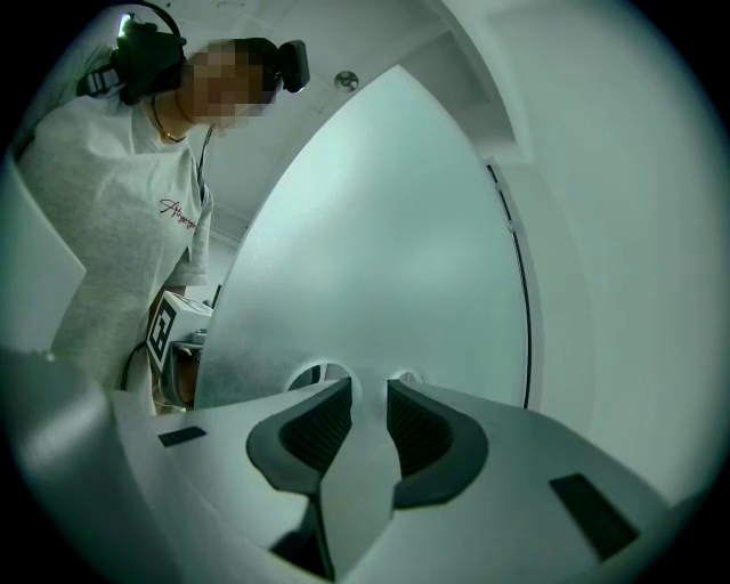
Distance of the point at [262, 195] relative to the point at [260, 155]? Answer in a sentence. In the real scene, the point at [260, 155] and the point at [262, 195] are separated by 2.6 ft, point to point.
Which of the point at [283, 157] or the point at [262, 195] is the shorter distance from the camera? Answer in a sentence. Of the two, the point at [283, 157] and the point at [262, 195], the one nearest the camera is the point at [283, 157].
From this vantage point, how far off is the point at [260, 155]? Answer in a sentence. The z-distance from the camera to the point at [260, 155] is 6.9 ft.
Would you say the point at [245, 208] sits under 8 ft away from the camera? No.
Nearer to camera: the point at [510, 171], or the point at [266, 188]? Answer in a sentence. Comparing the point at [510, 171] with the point at [266, 188], the nearer to the camera is the point at [510, 171].
Using depth, how far is the point at [264, 193] from the point at [245, 208]? Answer in a sentence. The point at [245, 208] lies at a distance from the point at [264, 193] of about 2.3 ft.
How far away from the viewer does the point at [264, 193] sit? Answer in a sentence. The camera is separated from the point at [264, 193] by 8.9 ft.
